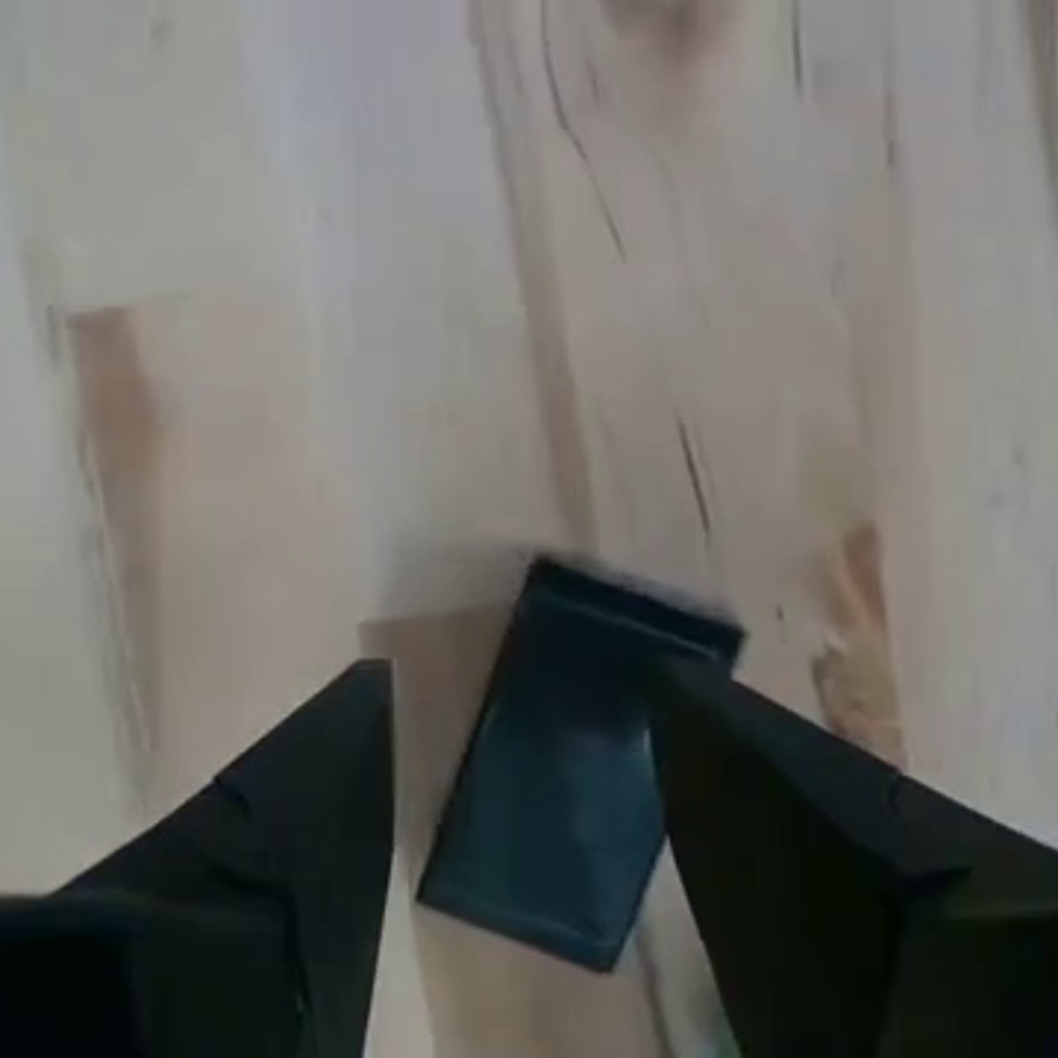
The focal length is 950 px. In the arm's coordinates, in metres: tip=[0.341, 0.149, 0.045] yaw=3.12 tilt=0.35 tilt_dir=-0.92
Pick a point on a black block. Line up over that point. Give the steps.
Black block: pixel (565, 771)
Spot straight below the gripper: (579, 625)
Offset right in the image ~ -0.001 m
Offset up in the image ~ -0.024 m
Image right, in the arm's axes = (cos(yaw), sin(yaw)) = (cos(3.12), sin(3.12)) = (-1.000, 0.022)
Image up, in the arm's axes = (-sin(yaw), cos(yaw)) = (-0.022, -1.000)
Move = offset right * image right + offset up * image up = -0.001 * (-1.000, 0.022) + (-0.024) * (-0.022, -1.000) = (0.002, 0.024) m
Goal = tip + move = (0.341, 0.149) + (0.002, 0.024) = (0.343, 0.173) m
Length of the move = sqrt(0.002**2 + 0.024**2) = 0.024 m
Lined up already (within 0.02 m)? 0.024 >= 0.02, so no
